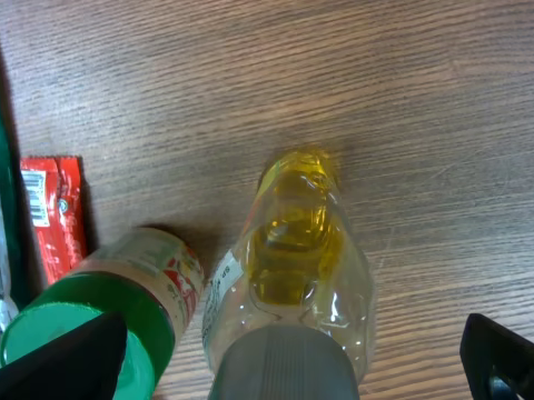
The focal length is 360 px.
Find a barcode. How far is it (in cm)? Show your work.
Position in the image: (33, 177)
Edge pixels: (33, 172), (37, 226)
Span in pixels = √((37 − 33)² + (226 − 172)²) = 54 px
True span ≈ 3.2 cm
Depth = focal length × true span / span in pixels = 360 × 3.2 / 54 = 21.3 cm
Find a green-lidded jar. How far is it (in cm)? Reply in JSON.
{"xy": [137, 279], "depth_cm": 16.5}
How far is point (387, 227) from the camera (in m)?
0.216
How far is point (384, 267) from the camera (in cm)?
22.4
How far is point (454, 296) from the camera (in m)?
0.228
